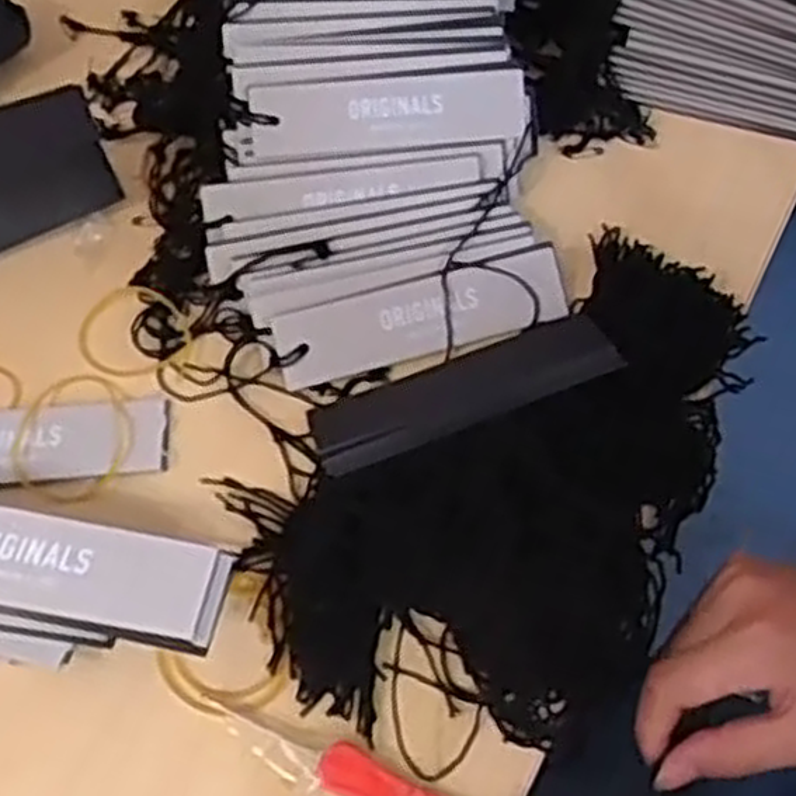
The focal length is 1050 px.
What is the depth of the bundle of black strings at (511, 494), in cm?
41.0
